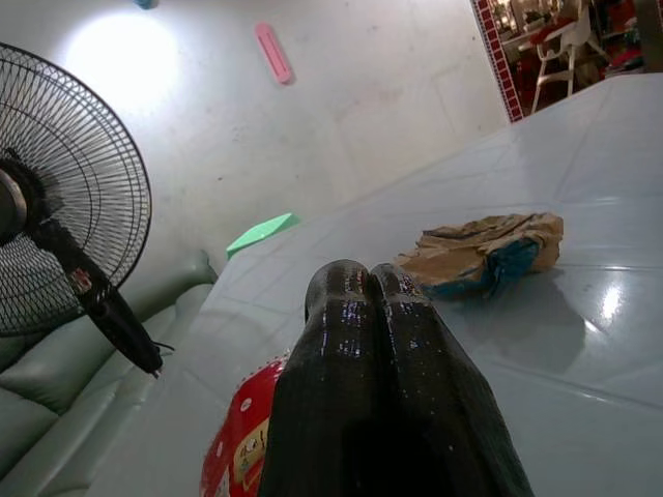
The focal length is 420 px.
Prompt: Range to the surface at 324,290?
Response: 8.4cm

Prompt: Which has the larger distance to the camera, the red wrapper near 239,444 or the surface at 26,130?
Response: the surface at 26,130

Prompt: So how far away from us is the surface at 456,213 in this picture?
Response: 49.7cm

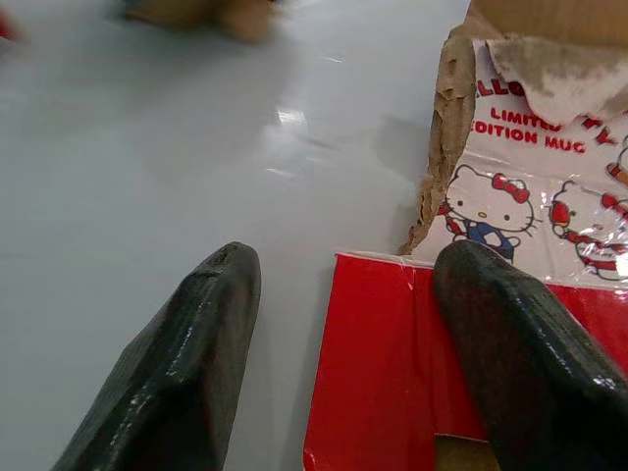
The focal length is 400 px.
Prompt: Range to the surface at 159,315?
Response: 6.6cm

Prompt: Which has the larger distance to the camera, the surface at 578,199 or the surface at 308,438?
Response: the surface at 578,199

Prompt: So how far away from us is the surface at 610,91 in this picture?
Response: 14.1cm

